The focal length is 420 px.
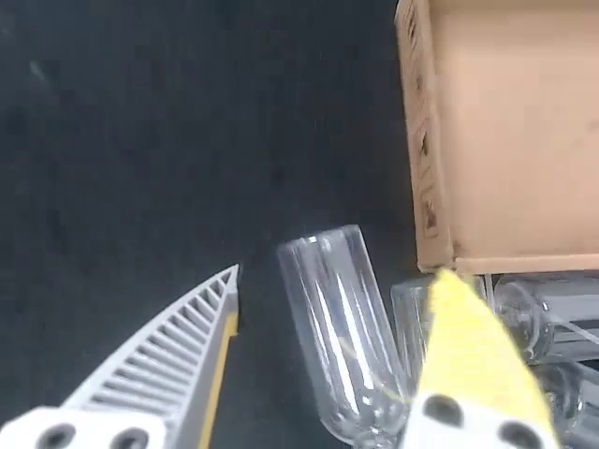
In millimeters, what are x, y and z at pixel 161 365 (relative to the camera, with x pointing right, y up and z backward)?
(-27, -31, -91)

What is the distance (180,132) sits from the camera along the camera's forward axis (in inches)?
9.17

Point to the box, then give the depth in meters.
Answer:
[426, 140], 0.190 meters

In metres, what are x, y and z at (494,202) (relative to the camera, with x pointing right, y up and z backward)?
(0.105, 0.009, -0.218)

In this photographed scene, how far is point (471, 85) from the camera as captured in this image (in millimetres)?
226

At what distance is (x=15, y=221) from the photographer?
22.9 centimetres

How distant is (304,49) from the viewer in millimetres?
238

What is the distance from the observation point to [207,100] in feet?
0.771

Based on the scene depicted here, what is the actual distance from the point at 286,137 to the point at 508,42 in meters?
0.128

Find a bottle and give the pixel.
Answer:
[342, 327]

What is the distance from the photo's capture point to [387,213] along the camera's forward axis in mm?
221

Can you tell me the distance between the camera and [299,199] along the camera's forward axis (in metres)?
0.225

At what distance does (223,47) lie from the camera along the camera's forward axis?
0.240 metres

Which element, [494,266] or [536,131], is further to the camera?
[536,131]

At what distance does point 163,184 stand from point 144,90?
0.055 metres

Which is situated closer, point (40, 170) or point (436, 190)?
point (436, 190)

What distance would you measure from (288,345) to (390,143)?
0.387 feet

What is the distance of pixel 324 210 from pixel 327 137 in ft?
0.132
